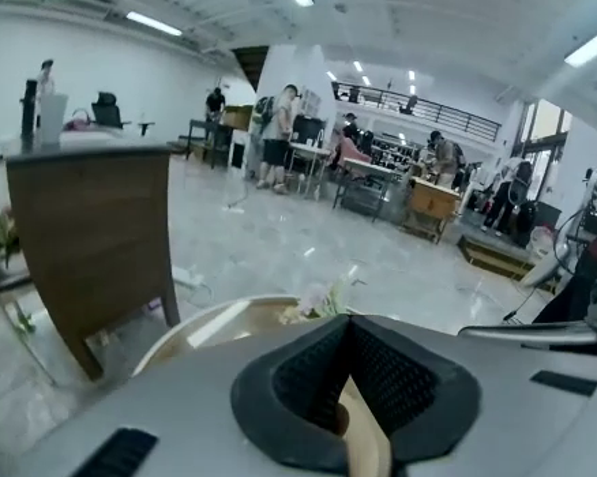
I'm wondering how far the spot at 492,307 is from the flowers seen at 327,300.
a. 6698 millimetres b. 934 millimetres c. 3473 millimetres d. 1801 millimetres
d
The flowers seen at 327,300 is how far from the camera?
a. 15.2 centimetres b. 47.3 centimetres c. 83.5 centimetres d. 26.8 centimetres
b
